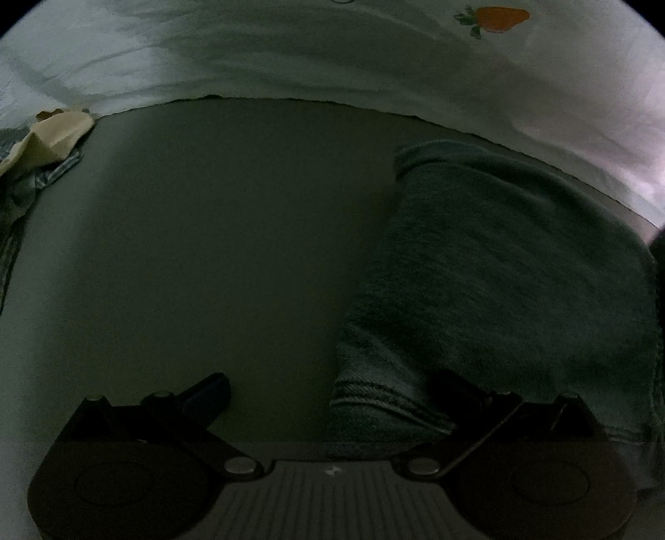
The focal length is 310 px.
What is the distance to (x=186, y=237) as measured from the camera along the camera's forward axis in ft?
0.618

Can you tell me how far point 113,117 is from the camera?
0.928 feet

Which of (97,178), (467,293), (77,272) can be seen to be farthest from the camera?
(97,178)

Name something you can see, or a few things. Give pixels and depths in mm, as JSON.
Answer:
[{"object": "grey table", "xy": [208, 249], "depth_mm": 184}, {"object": "carrot-print sheet", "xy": [291, 50], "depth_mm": 235}]

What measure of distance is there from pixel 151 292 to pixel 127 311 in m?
0.020

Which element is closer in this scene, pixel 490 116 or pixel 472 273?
pixel 472 273

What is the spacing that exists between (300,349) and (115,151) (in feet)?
0.938

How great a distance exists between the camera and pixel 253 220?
197 mm

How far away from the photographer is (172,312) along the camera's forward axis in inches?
6.41

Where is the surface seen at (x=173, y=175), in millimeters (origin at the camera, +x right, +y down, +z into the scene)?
(-126, -104, 219)

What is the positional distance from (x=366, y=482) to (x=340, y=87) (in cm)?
33.0

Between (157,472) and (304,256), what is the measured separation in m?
0.149

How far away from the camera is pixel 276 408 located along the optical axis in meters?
0.143

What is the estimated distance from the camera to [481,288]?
13.8 centimetres

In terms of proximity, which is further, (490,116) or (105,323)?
(490,116)

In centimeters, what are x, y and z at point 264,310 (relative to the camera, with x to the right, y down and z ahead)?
(-3.5, 0.4, 16.7)

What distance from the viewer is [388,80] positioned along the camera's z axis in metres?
0.249

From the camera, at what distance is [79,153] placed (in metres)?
0.234
